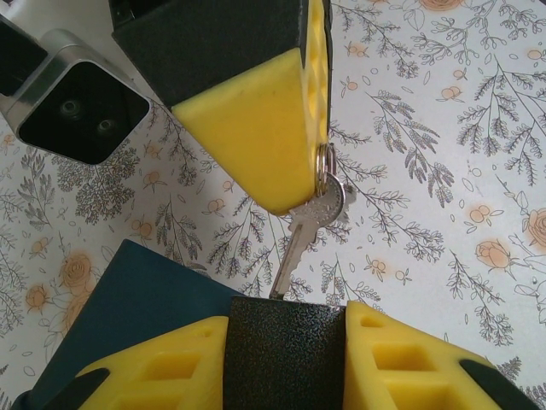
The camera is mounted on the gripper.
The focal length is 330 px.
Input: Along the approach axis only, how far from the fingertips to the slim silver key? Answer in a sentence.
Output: Along the gripper's pointing direction, the slim silver key lies ahead of the fingertips by 1.4 centimetres.
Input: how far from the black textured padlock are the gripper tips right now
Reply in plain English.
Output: Straight-line range from the fingertips to the black textured padlock: 1.2 centimetres.
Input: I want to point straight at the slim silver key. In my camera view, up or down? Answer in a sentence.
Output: Seen from the hand camera, aiming at the slim silver key calls for a shift up.
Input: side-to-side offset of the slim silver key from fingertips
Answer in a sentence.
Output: The side-to-side move that centers the gripper on the slim silver key is 0.5 centimetres right.
